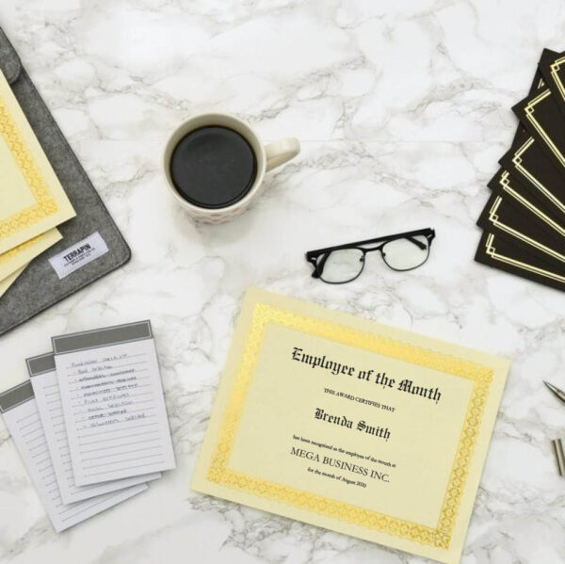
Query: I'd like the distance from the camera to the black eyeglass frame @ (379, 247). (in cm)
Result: 107.3 centimetres
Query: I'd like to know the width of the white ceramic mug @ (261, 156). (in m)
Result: 0.097 metres
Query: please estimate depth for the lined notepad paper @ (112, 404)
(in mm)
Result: 1050 millimetres
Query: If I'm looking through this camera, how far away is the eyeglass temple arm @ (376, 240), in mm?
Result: 1073 millimetres
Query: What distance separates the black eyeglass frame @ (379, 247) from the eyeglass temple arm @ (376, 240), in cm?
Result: 0.7 centimetres
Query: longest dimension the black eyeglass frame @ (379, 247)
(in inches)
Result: 5.0 inches
